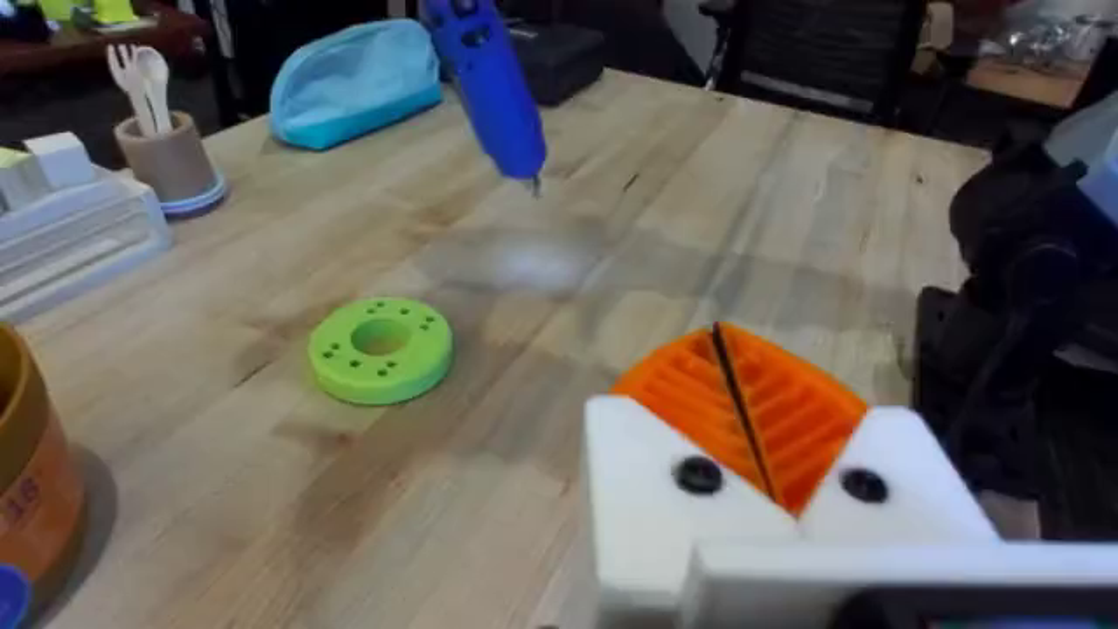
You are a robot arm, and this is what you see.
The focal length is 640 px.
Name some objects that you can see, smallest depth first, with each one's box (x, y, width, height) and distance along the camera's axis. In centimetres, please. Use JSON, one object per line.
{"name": "orange jar", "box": [0, 323, 86, 290], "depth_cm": 26.0}
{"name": "green ring", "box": [307, 297, 145, 108], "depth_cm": 41.7}
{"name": "brown cup", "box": [114, 112, 104, 91], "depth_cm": 51.8}
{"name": "light blue pouch", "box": [271, 19, 171, 131], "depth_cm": 67.1}
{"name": "black case", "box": [508, 23, 96, 84], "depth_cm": 77.5}
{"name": "black office chair", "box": [699, 0, 227, 124], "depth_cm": 156.3}

